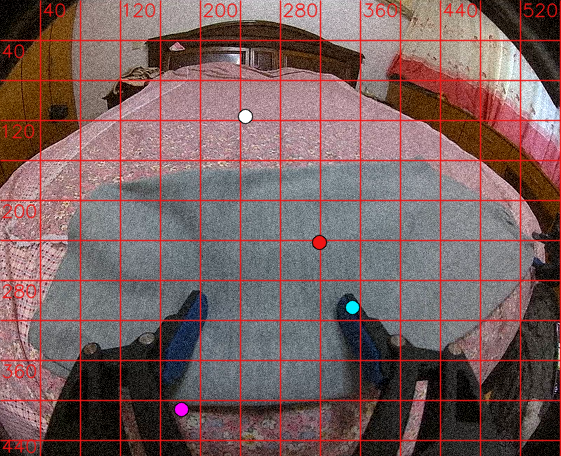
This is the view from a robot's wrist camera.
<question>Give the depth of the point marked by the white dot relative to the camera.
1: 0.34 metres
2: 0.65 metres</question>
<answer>1</answer>
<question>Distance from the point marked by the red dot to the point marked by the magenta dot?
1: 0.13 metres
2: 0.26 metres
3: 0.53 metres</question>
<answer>1</answer>
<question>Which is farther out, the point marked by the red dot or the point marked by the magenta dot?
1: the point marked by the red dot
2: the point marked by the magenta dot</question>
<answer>1</answer>
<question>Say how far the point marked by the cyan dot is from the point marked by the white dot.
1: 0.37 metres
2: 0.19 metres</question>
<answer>1</answer>
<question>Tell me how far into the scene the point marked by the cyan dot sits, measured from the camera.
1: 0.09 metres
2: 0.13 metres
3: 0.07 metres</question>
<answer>1</answer>
